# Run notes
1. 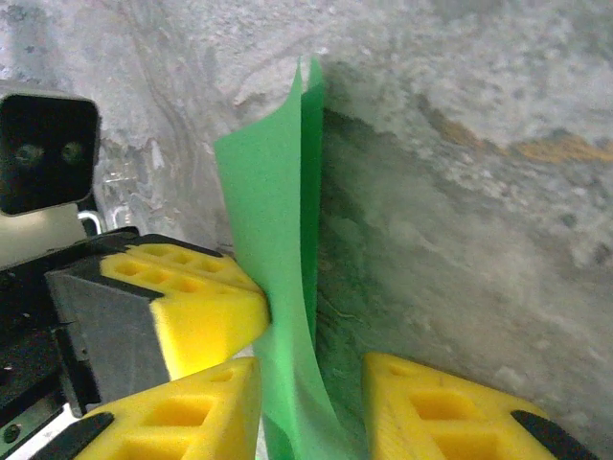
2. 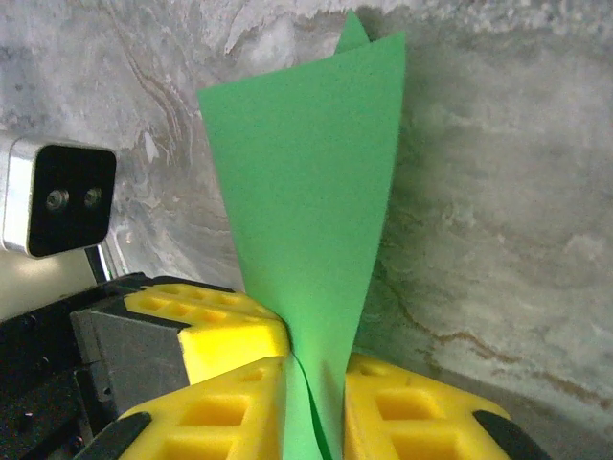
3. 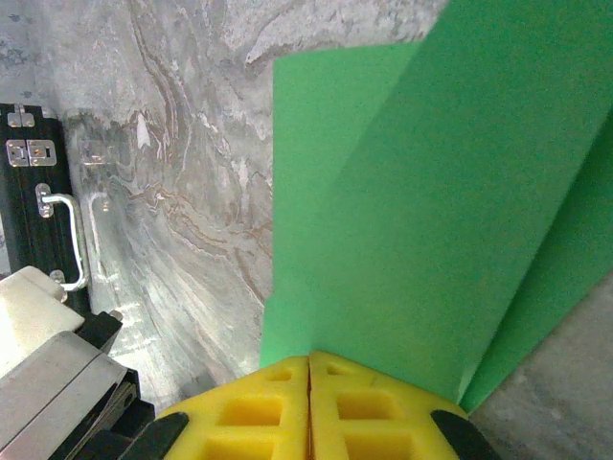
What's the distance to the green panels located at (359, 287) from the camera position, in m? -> about 0.078 m
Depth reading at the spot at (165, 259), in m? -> about 0.192 m
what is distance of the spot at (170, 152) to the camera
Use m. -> about 0.166 m
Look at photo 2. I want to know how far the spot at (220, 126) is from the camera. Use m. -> about 0.127 m
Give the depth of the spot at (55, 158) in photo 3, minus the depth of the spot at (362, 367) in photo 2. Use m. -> 0.323 m
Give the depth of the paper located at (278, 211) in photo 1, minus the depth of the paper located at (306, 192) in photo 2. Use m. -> 0.021 m
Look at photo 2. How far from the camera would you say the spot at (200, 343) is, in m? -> about 0.123 m
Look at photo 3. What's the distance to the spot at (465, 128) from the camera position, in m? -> about 0.056 m
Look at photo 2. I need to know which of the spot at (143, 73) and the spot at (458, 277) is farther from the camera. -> the spot at (143, 73)
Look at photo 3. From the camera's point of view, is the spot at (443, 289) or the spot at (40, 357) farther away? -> the spot at (40, 357)
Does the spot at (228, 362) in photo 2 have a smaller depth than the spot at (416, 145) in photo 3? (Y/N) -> N
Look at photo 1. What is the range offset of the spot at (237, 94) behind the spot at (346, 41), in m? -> about 0.046 m
